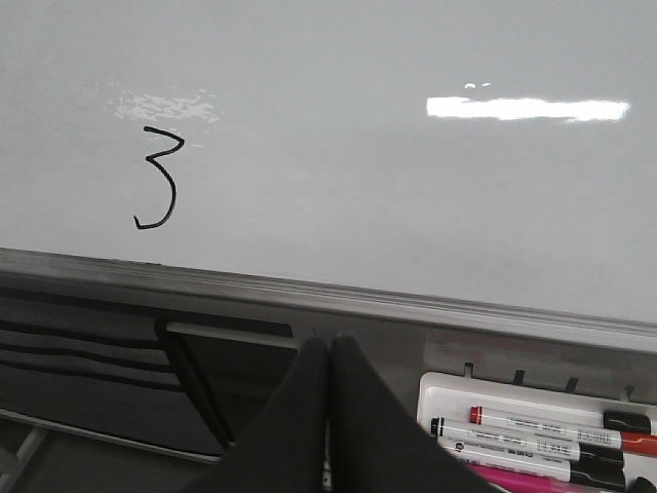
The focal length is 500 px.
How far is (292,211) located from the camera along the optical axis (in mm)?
337

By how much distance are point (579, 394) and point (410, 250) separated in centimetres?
21.2

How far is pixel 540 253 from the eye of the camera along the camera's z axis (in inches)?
11.83

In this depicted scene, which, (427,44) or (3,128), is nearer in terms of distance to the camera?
(427,44)

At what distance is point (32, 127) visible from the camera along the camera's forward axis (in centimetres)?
37.9

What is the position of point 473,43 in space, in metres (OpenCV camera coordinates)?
(0.080, -0.109, 0.286)

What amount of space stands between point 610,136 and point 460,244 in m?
0.10

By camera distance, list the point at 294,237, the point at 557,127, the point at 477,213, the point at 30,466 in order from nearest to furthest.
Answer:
the point at 557,127
the point at 477,213
the point at 294,237
the point at 30,466

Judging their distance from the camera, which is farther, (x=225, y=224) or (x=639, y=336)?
(x=225, y=224)

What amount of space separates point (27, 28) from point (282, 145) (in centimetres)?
20.9

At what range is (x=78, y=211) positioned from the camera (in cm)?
38.4

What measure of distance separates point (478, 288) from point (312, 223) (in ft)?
0.37

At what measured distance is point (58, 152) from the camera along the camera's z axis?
0.38 meters

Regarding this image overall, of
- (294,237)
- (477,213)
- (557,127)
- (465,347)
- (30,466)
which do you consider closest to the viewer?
(557,127)

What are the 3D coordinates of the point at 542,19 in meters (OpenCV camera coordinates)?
(0.114, -0.117, 0.275)

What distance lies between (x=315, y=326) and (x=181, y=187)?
0.486 ft

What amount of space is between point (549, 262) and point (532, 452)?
181mm

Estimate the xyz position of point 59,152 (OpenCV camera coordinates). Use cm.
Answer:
(-20.4, -6.2, 37.8)

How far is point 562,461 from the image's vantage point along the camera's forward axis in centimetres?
38.6

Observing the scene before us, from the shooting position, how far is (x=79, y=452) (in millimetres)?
1175

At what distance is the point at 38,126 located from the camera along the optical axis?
1.239 ft

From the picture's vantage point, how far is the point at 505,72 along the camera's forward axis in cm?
28.5

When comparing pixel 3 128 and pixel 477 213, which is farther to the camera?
pixel 3 128
